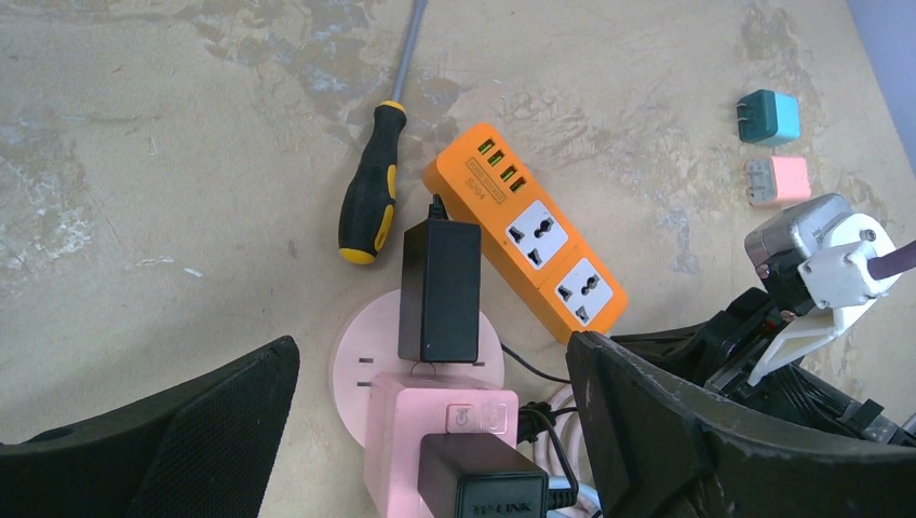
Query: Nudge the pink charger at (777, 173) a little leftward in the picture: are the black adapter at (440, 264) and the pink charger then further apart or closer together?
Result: Closer together.
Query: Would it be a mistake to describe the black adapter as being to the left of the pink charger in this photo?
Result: No.
